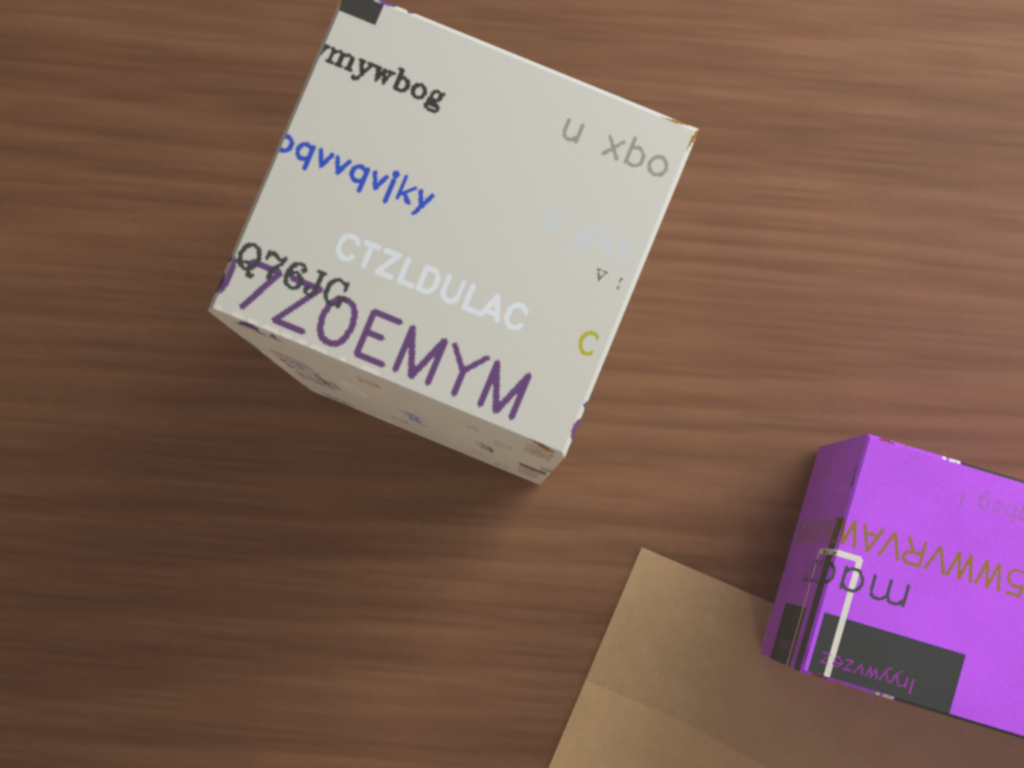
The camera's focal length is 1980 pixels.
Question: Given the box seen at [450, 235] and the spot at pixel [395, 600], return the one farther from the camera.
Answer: the spot at pixel [395, 600]

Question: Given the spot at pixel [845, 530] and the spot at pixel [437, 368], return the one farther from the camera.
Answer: the spot at pixel [845, 530]

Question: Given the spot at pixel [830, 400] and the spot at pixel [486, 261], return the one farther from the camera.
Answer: the spot at pixel [830, 400]

